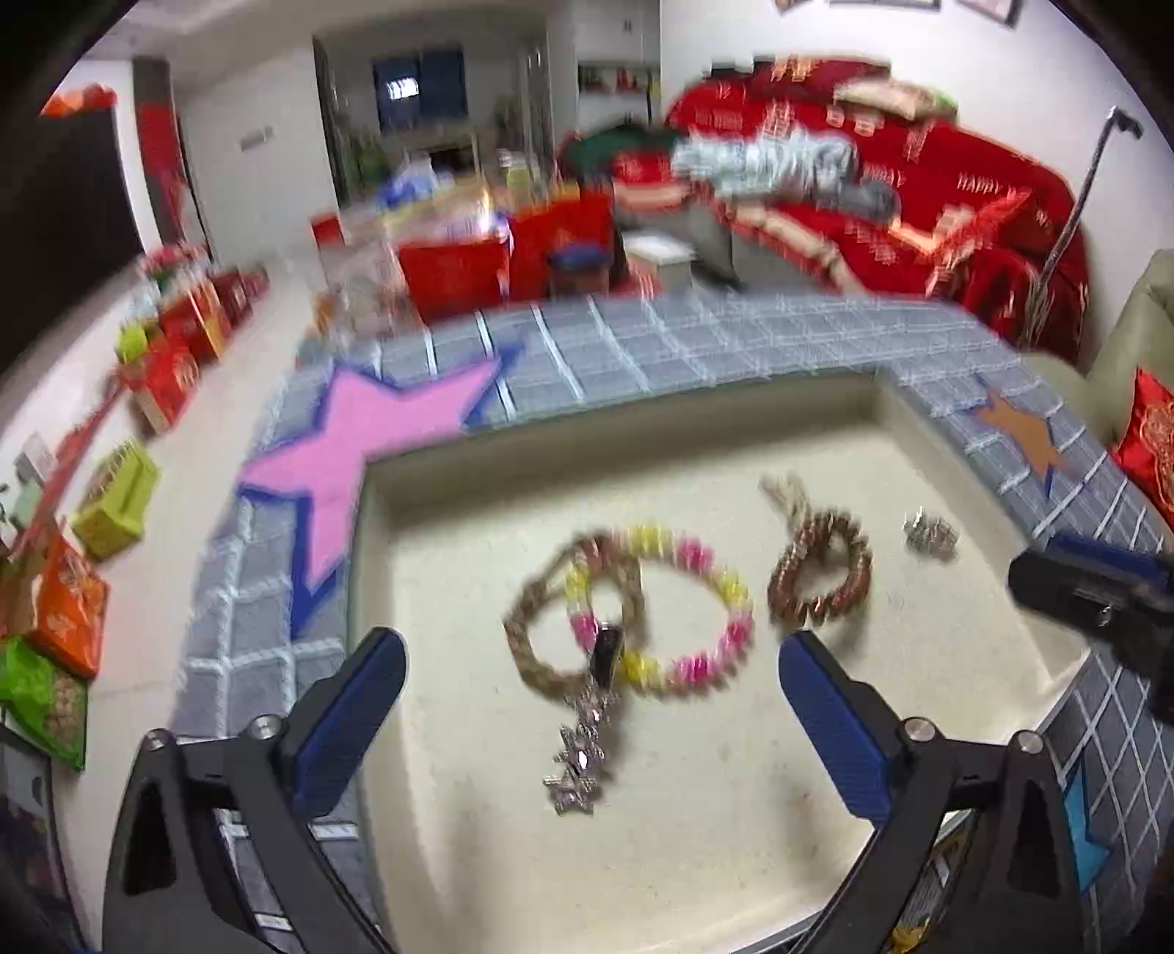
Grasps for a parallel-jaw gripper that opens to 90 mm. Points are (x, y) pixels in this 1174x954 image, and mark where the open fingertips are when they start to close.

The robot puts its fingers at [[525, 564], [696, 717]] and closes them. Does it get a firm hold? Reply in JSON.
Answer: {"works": true}

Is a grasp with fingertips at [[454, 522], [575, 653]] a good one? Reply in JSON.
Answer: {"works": false, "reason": "slips"}

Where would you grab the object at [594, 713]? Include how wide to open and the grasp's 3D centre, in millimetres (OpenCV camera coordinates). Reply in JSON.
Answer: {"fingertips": [[538, 551], [700, 717]], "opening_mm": 90, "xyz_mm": [7, 45, 158]}

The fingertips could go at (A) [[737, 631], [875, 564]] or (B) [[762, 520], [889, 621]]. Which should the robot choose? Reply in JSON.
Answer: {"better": "B", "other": "blocked"}

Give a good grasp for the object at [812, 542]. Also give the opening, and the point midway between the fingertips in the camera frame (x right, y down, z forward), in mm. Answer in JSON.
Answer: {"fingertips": [[761, 544], [880, 613]], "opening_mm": 61, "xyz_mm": [95, 32, 168]}

